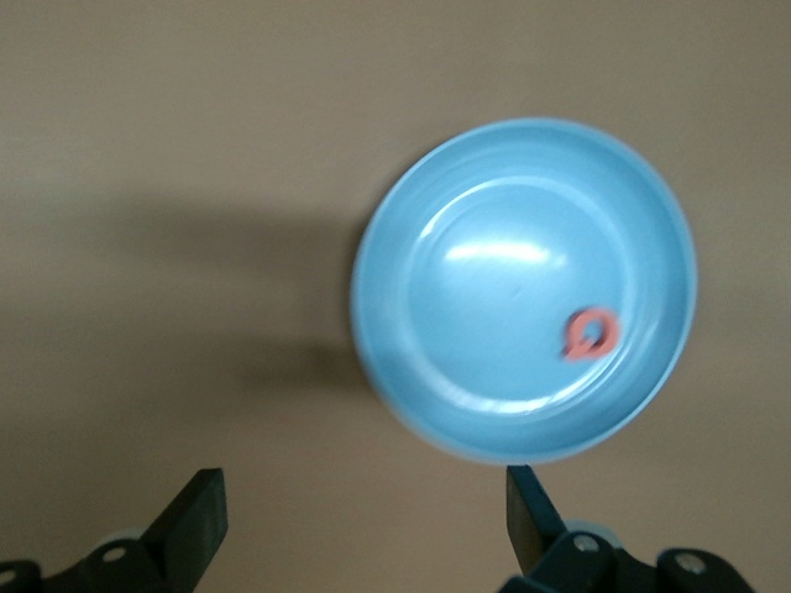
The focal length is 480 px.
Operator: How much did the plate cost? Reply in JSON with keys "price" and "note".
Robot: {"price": null, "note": "can't tell the price from a photo"}
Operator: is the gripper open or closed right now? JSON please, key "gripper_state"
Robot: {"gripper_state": "open"}
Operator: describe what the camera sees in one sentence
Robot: A shiny light blue plate holding a small reddish-pink letter-shaped piece sits on a plain tan surface, with two black gripper fingers at the bottom edge.
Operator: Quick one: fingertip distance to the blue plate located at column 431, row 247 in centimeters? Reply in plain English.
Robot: I'd put it at 15.5 cm.
